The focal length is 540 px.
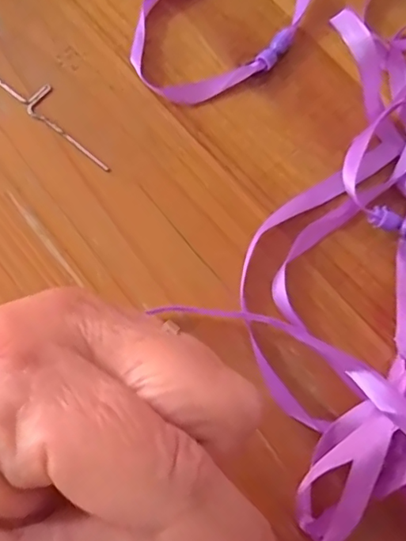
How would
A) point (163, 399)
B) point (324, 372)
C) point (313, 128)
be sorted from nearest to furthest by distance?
point (163, 399) < point (324, 372) < point (313, 128)

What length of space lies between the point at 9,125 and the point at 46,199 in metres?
0.04

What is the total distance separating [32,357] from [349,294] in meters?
0.17

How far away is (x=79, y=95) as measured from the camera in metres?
0.25

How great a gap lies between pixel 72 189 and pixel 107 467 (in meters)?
0.17

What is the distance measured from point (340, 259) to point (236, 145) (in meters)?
0.07

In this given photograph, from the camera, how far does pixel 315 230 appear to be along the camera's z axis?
0.795 feet

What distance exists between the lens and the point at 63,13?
0.26m

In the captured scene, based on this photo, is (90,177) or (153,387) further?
(90,177)

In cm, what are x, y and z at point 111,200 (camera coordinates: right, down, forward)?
(-4.2, -3.2, 24.1)

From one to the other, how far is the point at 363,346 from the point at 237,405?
137 millimetres

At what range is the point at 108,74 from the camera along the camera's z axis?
0.25m

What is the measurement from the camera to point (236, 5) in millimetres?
269

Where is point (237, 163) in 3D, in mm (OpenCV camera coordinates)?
(15, -50, 251)

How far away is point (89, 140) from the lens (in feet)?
0.81

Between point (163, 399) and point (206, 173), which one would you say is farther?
point (206, 173)

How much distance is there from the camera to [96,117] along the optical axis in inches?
9.77

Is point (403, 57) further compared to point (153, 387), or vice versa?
point (403, 57)

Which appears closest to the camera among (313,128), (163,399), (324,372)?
(163,399)

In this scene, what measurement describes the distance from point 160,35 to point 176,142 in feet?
0.19

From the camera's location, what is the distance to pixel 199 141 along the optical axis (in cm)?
25.1

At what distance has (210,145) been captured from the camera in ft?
0.82

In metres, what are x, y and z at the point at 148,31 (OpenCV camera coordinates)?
(-0.027, -0.117, 0.259)
